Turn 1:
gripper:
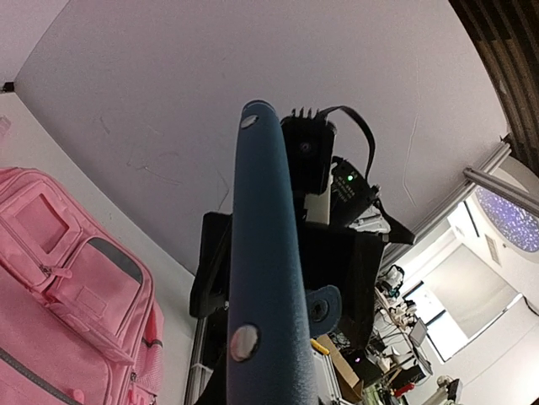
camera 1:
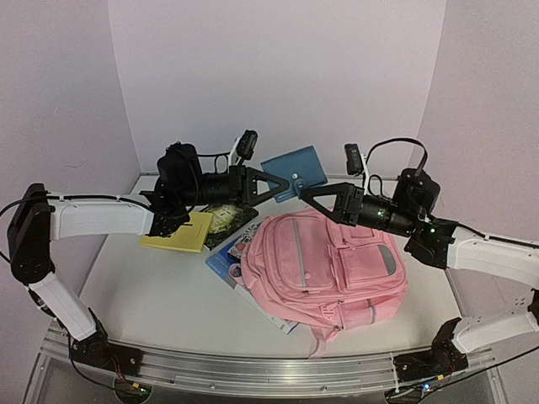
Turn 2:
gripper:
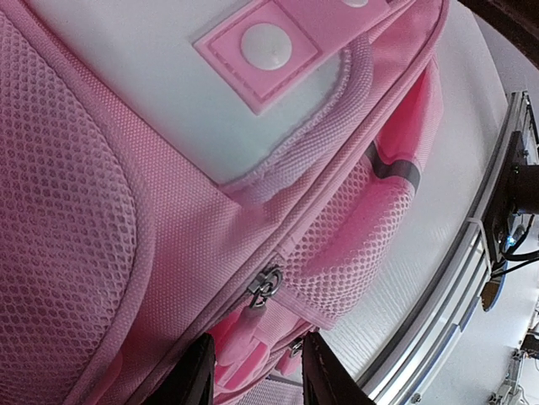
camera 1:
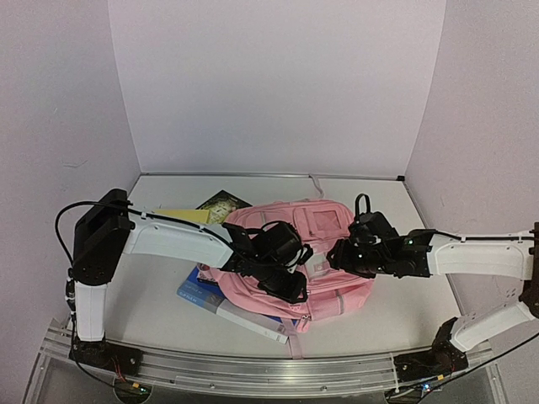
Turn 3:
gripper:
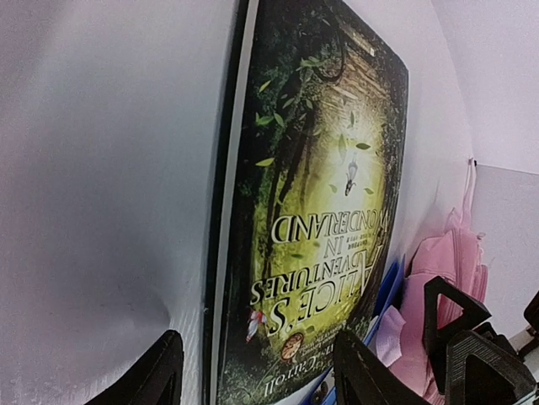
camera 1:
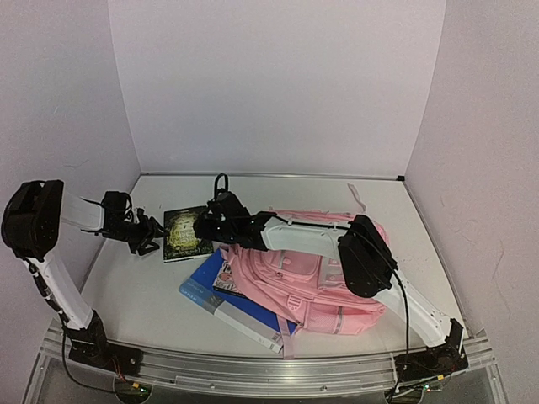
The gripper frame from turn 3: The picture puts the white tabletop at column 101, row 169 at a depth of 3.0 inches.
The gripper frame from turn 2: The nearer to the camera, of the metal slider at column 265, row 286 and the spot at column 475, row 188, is the metal slider at column 265, row 286.
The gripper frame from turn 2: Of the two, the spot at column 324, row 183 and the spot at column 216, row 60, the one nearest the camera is the spot at column 216, row 60.
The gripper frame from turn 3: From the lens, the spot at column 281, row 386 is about 5.4 inches away.
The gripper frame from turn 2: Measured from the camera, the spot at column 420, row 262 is 8.1 inches away.
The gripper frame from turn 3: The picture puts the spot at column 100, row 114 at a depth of 2.8 inches.
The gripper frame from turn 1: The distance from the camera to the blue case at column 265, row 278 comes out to 2.3 inches.
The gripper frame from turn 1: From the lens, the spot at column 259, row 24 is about 21.0 inches away.
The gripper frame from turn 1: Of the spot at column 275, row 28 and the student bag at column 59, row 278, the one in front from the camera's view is the student bag at column 59, row 278.
